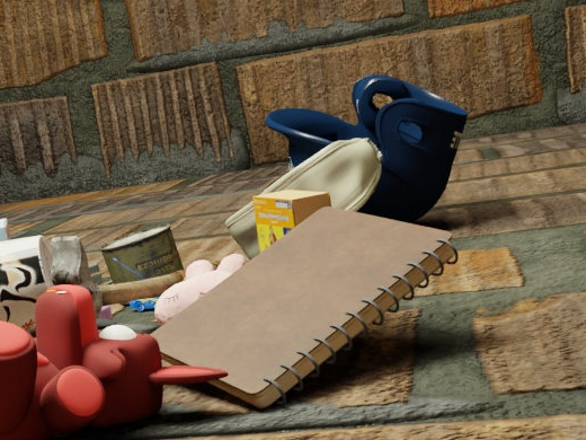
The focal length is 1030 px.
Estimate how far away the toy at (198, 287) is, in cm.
104.9
